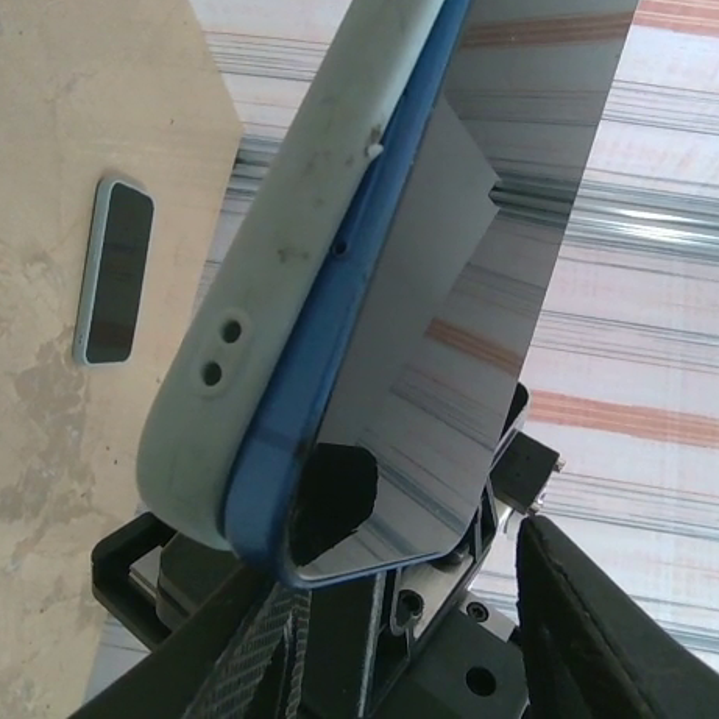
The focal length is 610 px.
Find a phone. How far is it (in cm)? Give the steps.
Pixel: (122, 208)
Endpoints: (101, 363), (128, 180)
Apparent span = sqrt((128 - 101)^2 + (363 - 180)^2) = 185 px
Actual span: about 15.2 cm
Depth = focal length * actual span / apparent span = 610 * 15.2 / 185 = 50.1 cm
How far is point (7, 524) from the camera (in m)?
0.42
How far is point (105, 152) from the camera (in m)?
0.47
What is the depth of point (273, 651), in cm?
7.8
